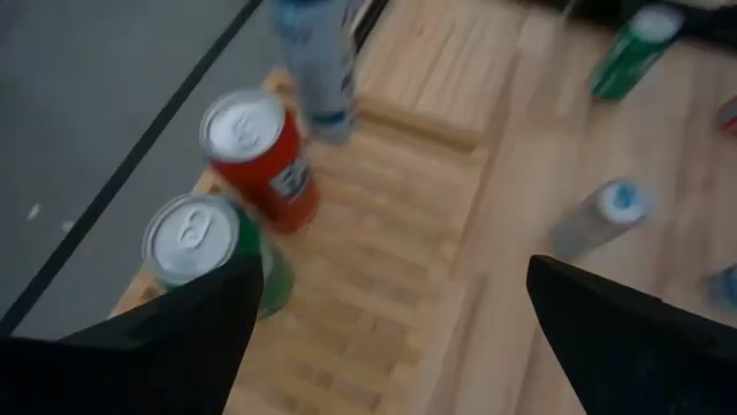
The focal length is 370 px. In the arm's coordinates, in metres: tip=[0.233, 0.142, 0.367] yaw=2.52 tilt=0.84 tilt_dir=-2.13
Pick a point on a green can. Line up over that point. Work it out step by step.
Green can: pixel (194, 240)
Spot straight below the gripper: (403, 358)
Gap right in the image ~ -0.115 m
Gap up in the image ~ 0.048 m
Image right, in the arm's axes = (cos(yaw), sin(yaw)) = (cos(2.52), sin(2.52)) = (-0.813, 0.582)
Image up, in the arm's axes = (-sin(yaw), cos(yaw)) = (-0.582, -0.813)
Move = gap right * image right + gap up * image up = -0.115 * (-0.813, 0.582) + 0.048 * (-0.582, -0.813) = (0.066, -0.106) m
Target = tip + move = (0.233, 0.142) + (0.066, -0.106) = (0.299, 0.036) m
Distance to move = sqrt(0.066**2 + (-0.106)**2) = 0.125 m
Lined up already (within 0.02 m)? 0.125 >= 0.02, so no
